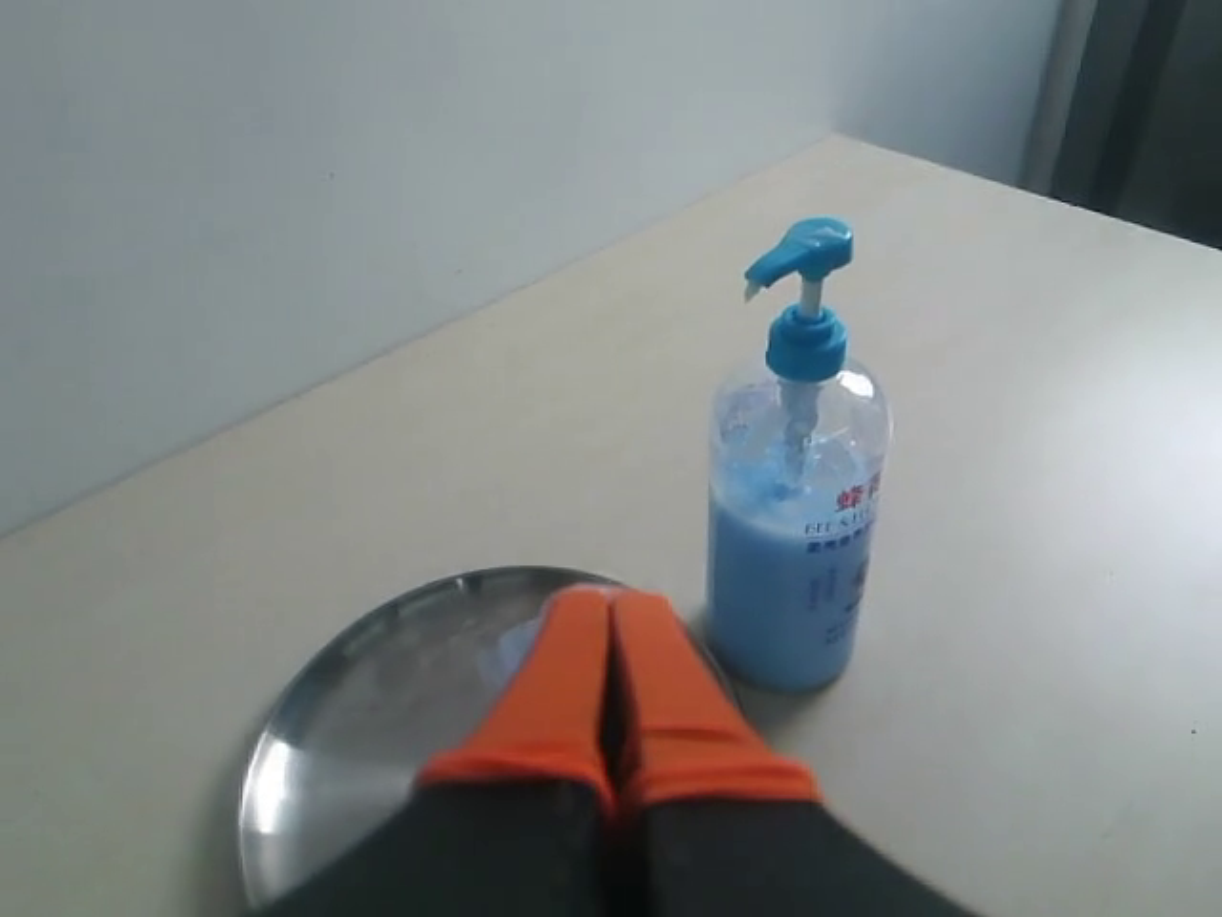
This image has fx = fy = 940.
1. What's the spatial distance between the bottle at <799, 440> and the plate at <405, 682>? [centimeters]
approx. 26.0 centimeters
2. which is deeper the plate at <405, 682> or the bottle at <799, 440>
the plate
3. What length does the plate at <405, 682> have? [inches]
approx. 8.1 inches
